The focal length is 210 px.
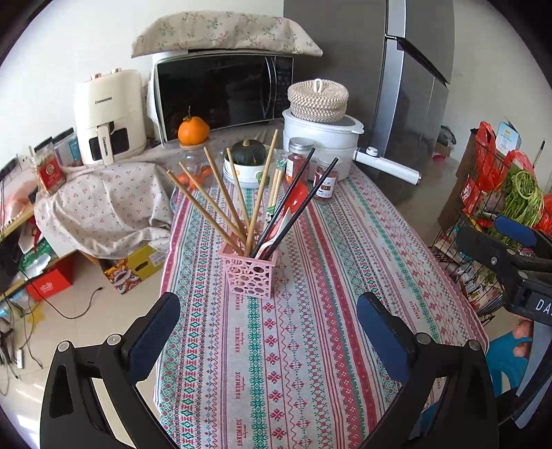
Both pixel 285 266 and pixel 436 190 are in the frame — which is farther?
pixel 436 190

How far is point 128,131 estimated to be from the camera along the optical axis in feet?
1.529

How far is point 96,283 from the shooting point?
2.062 feet

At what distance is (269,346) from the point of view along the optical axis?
0.889 ft

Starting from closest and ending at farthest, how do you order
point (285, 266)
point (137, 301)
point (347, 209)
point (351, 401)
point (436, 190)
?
1. point (351, 401)
2. point (285, 266)
3. point (347, 209)
4. point (137, 301)
5. point (436, 190)

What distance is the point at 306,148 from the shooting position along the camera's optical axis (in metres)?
0.440

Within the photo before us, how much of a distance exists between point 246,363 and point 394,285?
0.295 m

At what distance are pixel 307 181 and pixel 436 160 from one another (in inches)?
95.26

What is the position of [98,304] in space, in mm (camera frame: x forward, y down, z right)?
(570, 270, -647)

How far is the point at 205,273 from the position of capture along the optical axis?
1.189 ft

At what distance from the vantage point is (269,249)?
0.912 ft

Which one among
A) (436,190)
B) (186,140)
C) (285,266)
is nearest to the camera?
(285,266)

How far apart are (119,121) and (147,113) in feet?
0.383

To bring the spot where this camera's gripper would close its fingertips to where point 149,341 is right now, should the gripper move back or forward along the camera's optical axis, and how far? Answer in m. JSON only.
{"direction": "back", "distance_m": 0.060}

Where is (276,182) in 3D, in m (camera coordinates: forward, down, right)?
(0.264, -0.065, 0.009)

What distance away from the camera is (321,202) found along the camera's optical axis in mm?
519

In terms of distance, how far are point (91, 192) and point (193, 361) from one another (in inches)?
21.31

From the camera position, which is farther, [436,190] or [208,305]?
[436,190]

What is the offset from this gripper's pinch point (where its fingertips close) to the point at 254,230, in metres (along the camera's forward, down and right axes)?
(0.177, -0.038, -0.023)

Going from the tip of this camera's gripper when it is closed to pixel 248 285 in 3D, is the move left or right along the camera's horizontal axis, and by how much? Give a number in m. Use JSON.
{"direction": "left", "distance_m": 0.033}

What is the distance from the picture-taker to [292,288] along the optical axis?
346 millimetres

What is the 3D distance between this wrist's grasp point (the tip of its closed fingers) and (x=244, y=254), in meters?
0.182

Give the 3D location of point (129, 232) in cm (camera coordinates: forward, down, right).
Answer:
(58.3, -0.2, -45.9)

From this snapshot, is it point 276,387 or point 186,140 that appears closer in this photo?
point 276,387

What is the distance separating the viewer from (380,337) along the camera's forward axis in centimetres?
8.0

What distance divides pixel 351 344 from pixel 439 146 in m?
2.753

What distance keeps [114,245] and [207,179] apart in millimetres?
376
